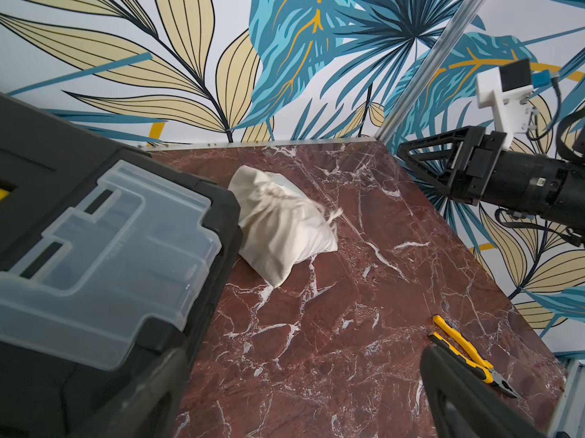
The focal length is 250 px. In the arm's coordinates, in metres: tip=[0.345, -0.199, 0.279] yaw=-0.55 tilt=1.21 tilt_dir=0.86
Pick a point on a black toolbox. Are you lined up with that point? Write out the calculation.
Black toolbox: at (23, 391)
Where the gripper would land if lowered straight down: (213, 414)
Error right in the picture ~ -0.112 m
Error up in the picture ~ -0.005 m (as if seen from straight overhead; perspective puts the point's pixel above the landing spot)
Picture right, in the arm's axes = (cos(yaw), sin(yaw)) = (cos(-0.55), sin(-0.55)) = (0.853, -0.523)
Picture up, in the arm's axes = (-sin(yaw), cos(yaw)) = (0.523, 0.853)
Move = error right * picture right + error up * picture up = -0.112 * (0.853, -0.523) + (-0.005) * (0.523, 0.853) = (-0.098, 0.054) m
Goal = tip + move = (0.345, -0.199) + (-0.098, 0.054) = (0.247, -0.145) m
Length of the move = sqrt((-0.098)**2 + 0.054**2) = 0.112 m
Lined up (within 0.02 m)? 0.112 >= 0.02, so no
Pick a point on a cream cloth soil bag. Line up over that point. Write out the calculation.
Cream cloth soil bag: at (287, 230)
Where the gripper would land if lowered straight down: (213, 414)
Error right in the picture ~ 0.047 m
Error up in the picture ~ 0.193 m
Picture right, in the arm's axes = (cos(yaw), sin(yaw)) = (cos(-0.55), sin(-0.55)) = (0.853, -0.523)
Picture up, in the arm's axes = (-sin(yaw), cos(yaw)) = (0.523, 0.853)
Move = error right * picture right + error up * picture up = 0.047 * (0.853, -0.523) + 0.193 * (0.523, 0.853) = (0.141, 0.140) m
Goal = tip + move = (0.345, -0.199) + (0.141, 0.140) = (0.486, -0.059) m
Length of the move = sqrt(0.141**2 + 0.140**2) = 0.199 m
Lined up already (within 0.02 m)? 0.199 >= 0.02, so no
